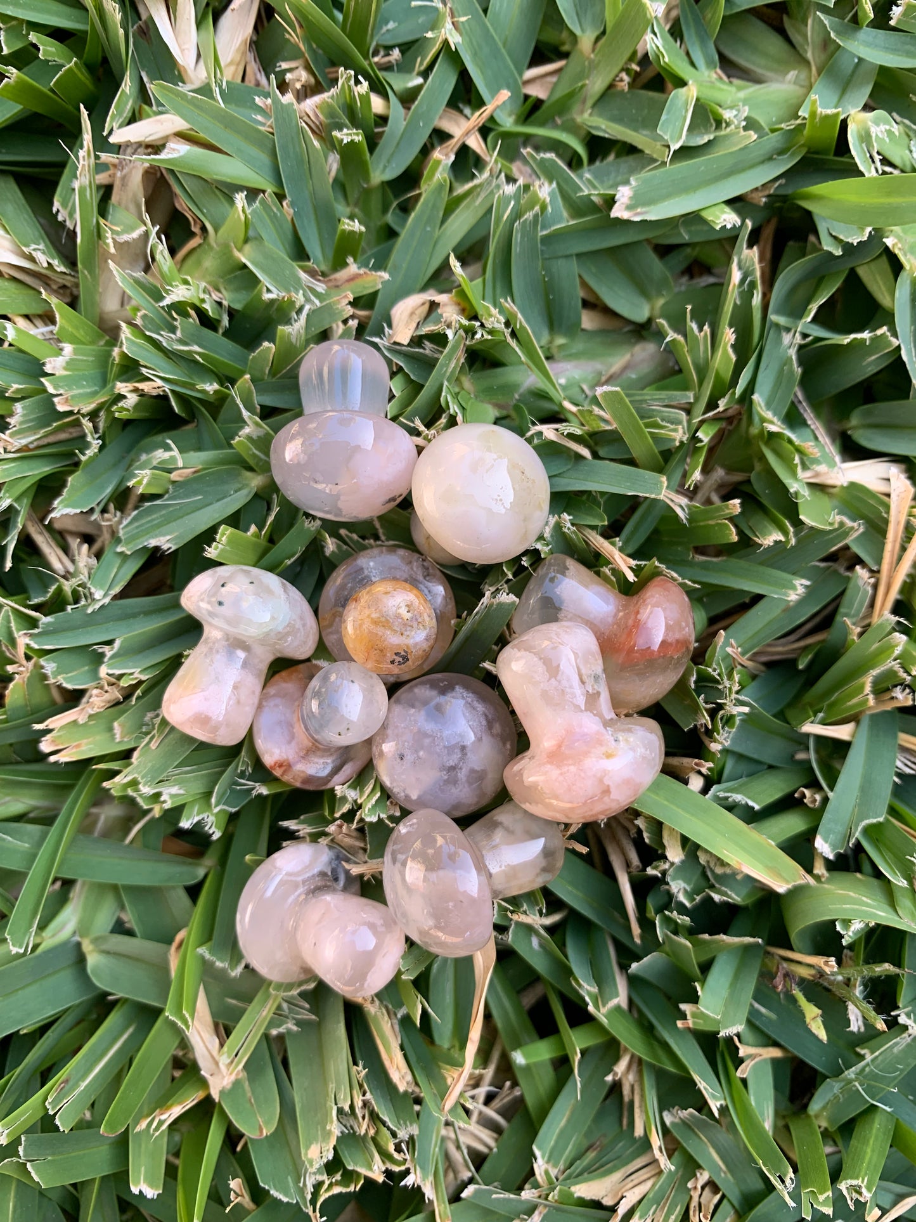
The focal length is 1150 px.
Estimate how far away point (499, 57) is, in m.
0.19
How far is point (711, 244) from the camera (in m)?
0.19
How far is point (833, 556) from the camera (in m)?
0.19
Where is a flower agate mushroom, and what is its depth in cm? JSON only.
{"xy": [572, 728], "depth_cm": 16.4}
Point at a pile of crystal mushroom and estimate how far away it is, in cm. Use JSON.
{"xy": [412, 692], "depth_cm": 17.3}
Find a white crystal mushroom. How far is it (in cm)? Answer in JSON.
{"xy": [234, 649], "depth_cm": 17.4}
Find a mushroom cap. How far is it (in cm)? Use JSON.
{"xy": [253, 609], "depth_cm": 17.0}
